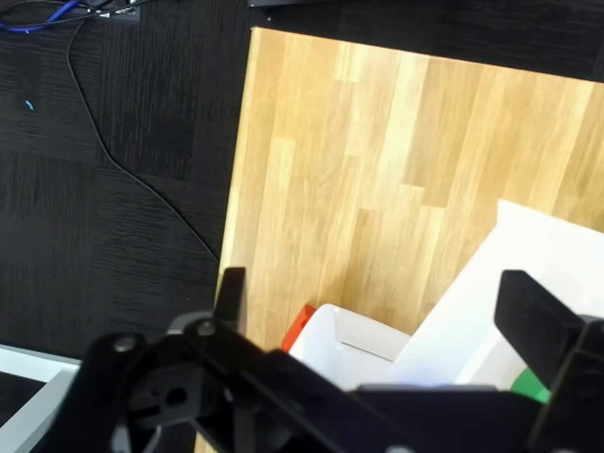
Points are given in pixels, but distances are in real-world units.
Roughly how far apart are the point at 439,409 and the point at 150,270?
4.617ft

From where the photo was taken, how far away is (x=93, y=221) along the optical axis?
138.2 cm

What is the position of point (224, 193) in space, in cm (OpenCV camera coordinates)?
(-22.4, -9.6, 133.0)

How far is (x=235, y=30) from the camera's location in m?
1.223

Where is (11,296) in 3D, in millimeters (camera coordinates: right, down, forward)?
(-941, 225, 1461)

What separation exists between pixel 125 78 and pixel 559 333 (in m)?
1.351

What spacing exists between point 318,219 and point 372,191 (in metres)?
0.068

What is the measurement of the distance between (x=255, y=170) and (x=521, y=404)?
45.1cm

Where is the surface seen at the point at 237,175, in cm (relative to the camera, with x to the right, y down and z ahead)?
(-7.4, -5.8, 52.4)

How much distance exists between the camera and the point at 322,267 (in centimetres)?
54.2

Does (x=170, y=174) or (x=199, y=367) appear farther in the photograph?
(x=170, y=174)

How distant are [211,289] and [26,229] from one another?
0.606 meters

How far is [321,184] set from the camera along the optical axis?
520 mm

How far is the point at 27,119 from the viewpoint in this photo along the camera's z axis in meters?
1.323

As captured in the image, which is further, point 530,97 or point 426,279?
point 426,279

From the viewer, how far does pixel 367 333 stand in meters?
0.474

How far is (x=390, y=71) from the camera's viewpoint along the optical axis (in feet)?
1.597

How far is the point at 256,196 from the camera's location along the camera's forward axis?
1.732 feet

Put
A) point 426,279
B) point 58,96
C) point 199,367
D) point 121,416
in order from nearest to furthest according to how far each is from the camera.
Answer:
point 121,416, point 199,367, point 426,279, point 58,96

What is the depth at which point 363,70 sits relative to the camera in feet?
1.602

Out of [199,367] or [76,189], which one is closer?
[199,367]

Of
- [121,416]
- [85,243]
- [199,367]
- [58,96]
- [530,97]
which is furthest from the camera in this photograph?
[85,243]

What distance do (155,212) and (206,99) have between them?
367 mm
